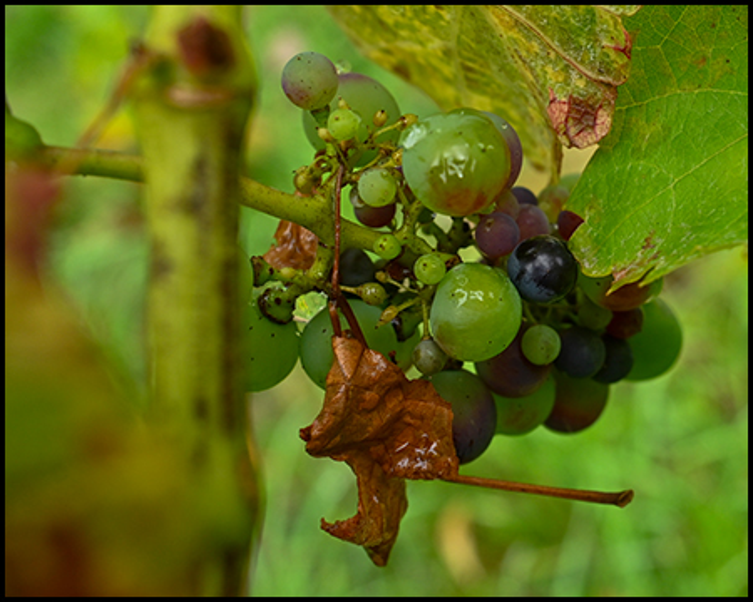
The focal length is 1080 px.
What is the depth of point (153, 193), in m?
0.109
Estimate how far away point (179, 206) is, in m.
0.108
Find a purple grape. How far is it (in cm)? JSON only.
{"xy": [467, 412], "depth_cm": 18.7}
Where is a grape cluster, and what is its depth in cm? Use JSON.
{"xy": [440, 296], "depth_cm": 17.3}
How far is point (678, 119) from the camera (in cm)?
17.7
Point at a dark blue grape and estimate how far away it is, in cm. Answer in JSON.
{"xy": [542, 270], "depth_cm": 17.6}
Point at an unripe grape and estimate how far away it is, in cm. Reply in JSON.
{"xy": [310, 81], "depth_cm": 17.4}
